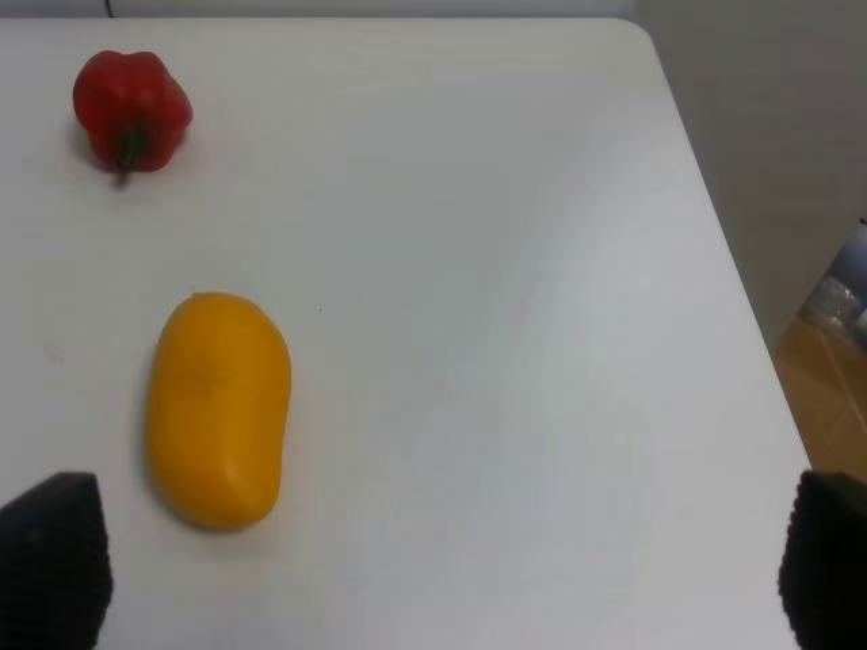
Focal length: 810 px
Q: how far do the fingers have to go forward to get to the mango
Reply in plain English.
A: It's 0.240 m.
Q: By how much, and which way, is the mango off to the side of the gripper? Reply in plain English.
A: Looks like 0.099 m to the left.
